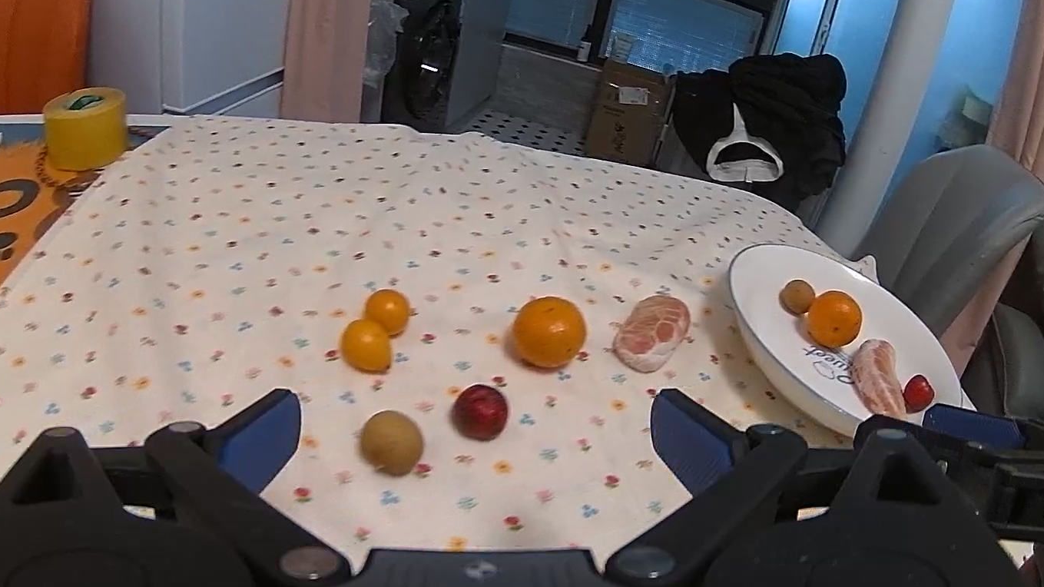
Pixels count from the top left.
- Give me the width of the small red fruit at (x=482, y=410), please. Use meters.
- Maybe 0.026m.
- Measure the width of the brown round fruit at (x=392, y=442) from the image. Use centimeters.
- Just about 2.7cm.
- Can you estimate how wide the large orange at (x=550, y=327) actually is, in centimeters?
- My estimate is 4.0cm.
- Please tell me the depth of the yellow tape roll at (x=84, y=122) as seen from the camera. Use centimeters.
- Looks like 38.4cm.
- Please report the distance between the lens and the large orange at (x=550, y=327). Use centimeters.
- Roughly 30.0cm from the viewpoint.
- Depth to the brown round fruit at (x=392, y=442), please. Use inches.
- I'd say 9.0in.
